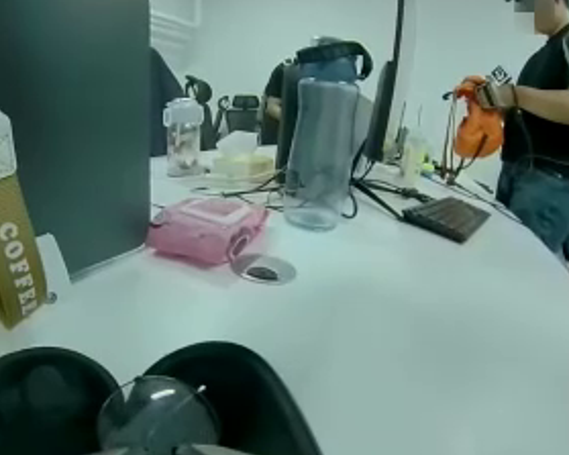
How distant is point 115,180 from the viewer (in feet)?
0.755

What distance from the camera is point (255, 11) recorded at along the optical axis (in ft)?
10.780

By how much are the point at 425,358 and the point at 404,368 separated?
1.10 inches

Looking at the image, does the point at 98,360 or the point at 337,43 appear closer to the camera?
the point at 98,360

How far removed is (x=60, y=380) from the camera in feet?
0.321

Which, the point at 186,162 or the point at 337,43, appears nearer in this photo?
the point at 337,43

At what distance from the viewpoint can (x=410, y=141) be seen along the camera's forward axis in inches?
40.44

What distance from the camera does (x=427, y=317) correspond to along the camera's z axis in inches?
11.71

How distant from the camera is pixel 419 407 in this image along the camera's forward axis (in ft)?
0.613

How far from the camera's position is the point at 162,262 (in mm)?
292

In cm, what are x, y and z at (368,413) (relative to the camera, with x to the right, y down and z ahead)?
(5.7, 10.5, 17.3)

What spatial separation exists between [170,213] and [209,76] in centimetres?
382.6

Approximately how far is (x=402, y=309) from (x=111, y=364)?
0.260m

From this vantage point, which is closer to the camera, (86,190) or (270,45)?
(86,190)

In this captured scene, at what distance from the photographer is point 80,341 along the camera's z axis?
0.534 ft

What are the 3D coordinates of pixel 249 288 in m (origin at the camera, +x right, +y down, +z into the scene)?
(-0.029, 0.055, 0.279)

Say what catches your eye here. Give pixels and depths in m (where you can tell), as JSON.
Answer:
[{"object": "glasses", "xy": [153, 417]}, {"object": "open case", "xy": [1, 402], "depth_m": 0.073}]

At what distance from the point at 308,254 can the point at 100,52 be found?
29.6cm
